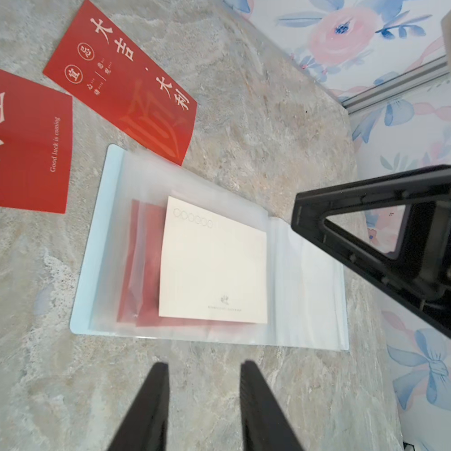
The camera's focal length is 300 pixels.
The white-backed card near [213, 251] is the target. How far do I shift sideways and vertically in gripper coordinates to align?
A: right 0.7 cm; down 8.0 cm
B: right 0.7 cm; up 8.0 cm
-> A
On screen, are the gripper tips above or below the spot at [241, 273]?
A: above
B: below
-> B
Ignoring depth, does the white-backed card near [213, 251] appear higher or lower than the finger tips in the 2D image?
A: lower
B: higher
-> B
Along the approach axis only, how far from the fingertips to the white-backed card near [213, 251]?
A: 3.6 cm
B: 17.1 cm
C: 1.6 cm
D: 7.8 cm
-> B
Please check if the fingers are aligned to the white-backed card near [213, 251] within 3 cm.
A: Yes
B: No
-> B
